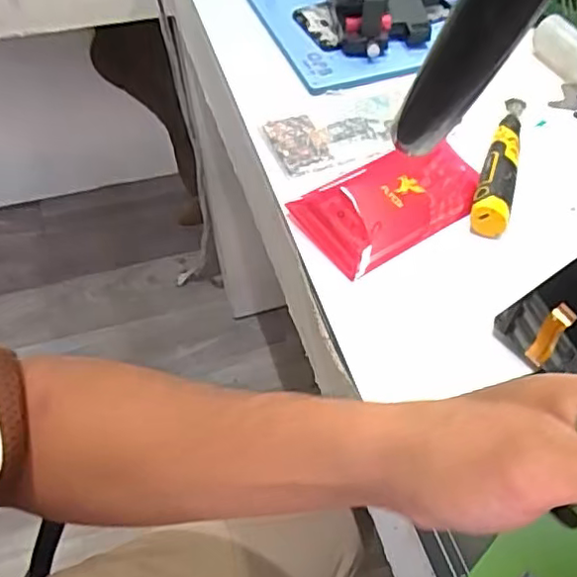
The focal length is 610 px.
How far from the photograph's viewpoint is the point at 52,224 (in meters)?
1.580

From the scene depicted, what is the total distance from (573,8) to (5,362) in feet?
2.001

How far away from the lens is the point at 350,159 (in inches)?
21.41

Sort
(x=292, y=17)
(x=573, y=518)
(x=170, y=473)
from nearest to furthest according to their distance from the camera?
(x=573, y=518) → (x=170, y=473) → (x=292, y=17)

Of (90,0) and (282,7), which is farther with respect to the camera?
(90,0)

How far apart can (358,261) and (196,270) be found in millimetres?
1042

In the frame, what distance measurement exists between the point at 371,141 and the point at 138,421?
35.5 cm

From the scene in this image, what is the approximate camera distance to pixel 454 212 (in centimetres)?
50.5

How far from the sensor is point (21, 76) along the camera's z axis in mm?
1356

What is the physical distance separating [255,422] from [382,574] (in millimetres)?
915

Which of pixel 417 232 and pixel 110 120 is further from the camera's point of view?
pixel 110 120

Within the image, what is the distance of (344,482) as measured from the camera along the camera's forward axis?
25.1 centimetres

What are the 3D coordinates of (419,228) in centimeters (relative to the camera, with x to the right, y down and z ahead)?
(10.7, -4.6, 49.6)

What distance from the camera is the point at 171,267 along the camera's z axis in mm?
1509

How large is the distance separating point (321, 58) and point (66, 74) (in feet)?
2.941

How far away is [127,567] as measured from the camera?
1.672 ft

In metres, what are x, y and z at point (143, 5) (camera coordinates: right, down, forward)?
(-0.175, -0.347, 0.873)

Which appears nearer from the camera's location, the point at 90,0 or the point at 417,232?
the point at 417,232

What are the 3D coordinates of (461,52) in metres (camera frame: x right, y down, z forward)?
(0.043, -0.056, 0.157)

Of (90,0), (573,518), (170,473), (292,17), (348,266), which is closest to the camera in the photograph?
(573,518)

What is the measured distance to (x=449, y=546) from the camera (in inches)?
12.57

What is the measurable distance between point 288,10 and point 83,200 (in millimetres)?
1053

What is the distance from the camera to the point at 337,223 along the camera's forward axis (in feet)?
1.616
